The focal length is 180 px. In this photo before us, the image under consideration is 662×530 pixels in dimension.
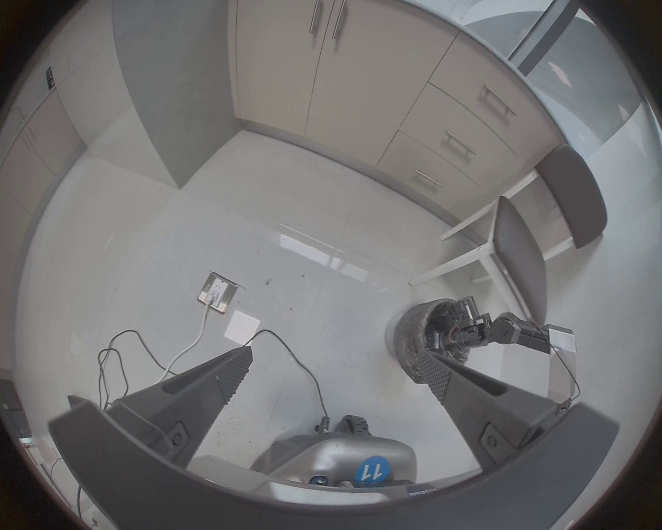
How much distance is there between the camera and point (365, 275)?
72.8 cm

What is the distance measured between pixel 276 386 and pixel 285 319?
241 millimetres

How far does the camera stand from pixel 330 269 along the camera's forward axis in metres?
0.698

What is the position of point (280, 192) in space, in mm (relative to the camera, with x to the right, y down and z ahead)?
(-225, -328, 752)

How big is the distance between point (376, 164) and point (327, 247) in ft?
1.554

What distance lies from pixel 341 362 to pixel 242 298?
422 mm

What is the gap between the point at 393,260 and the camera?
783mm

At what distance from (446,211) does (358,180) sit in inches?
21.16

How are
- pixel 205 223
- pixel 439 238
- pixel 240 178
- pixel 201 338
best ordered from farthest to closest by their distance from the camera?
pixel 439 238 > pixel 240 178 > pixel 205 223 > pixel 201 338

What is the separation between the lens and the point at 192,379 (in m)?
0.052

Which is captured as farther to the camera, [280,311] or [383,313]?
[383,313]

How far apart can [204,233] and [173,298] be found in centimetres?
27.8

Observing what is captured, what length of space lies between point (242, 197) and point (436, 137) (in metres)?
0.836

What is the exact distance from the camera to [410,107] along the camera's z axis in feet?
1.575

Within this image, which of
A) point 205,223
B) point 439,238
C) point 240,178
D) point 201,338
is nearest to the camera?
point 201,338

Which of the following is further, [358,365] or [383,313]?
[383,313]

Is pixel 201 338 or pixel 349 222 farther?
pixel 349 222

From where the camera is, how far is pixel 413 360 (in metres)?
0.446

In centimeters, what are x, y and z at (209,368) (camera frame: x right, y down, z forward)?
(-5.4, 4.6, 6.3)

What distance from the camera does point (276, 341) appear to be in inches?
22.51

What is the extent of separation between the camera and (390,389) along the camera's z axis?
60.6 centimetres

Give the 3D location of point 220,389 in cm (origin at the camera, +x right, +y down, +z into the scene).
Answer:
(-5.0, 5.7, 6.3)

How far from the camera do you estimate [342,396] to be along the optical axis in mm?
561
